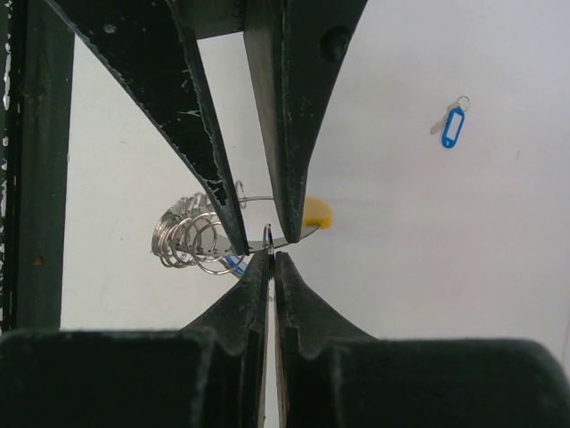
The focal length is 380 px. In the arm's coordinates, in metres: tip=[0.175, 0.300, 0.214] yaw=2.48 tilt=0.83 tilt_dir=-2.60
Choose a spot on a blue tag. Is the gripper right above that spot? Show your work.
Blue tag: at (454, 122)
Where the gripper would land: (187, 204)
Error right in the picture ≈ 0.313 m
Error up in the picture ≈ 0.083 m
Picture right, in the arm's axes = (cos(yaw), sin(yaw)) = (cos(2.48), sin(2.48)) = (-0.789, 0.614)
Picture up, in the arm's axes = (-sin(yaw), cos(yaw)) = (-0.614, -0.789)
Move = error right × picture right + error up × picture up = 0.313 × (-0.789, 0.614) + 0.083 × (-0.614, -0.789) = (-0.298, 0.127) m
Target = tip + move = (0.175, 0.300) + (-0.298, 0.127) = (-0.123, 0.427) m
Distance to move = √((-0.298)² + 0.127²) = 0.324 m
Lined up (within 0.02 m)? 0.324 ≥ 0.02, so no
